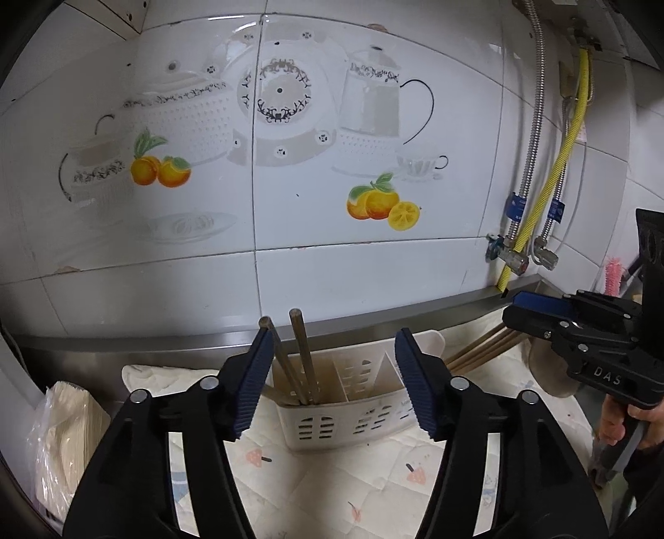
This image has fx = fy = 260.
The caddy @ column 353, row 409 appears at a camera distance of 21 cm.
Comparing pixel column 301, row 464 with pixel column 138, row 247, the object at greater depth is pixel column 301, row 464.
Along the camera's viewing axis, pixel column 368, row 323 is 34 cm out.
